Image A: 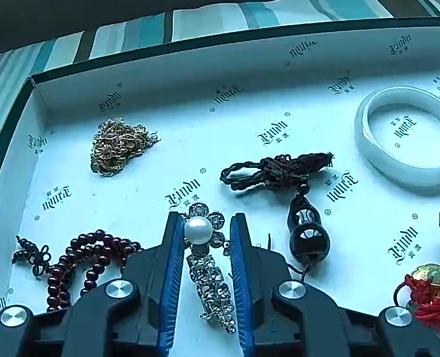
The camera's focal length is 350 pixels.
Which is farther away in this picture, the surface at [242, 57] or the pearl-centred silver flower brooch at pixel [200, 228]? The surface at [242, 57].
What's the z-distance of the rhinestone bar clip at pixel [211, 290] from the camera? 13.5 cm, roughly.
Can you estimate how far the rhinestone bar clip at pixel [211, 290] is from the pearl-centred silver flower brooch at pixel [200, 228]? That's roughly 2.8 cm.
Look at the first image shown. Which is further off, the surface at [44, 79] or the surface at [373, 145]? The farther one is the surface at [44, 79].
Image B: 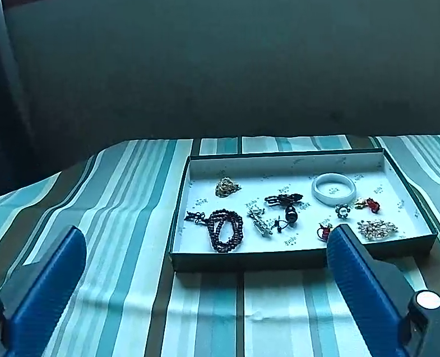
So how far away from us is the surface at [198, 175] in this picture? I'd estimate 57.0 cm.
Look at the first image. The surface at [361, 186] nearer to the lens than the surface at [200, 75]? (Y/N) Y
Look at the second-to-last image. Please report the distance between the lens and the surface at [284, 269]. The camera is 9.2 cm from the surface at [284, 269].
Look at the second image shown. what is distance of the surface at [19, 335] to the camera The depth is 6.7 cm.
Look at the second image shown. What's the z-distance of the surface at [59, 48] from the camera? It's roughly 82.0 cm from the lens.
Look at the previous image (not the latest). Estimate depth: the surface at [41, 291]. I'd estimate 14.8 cm.
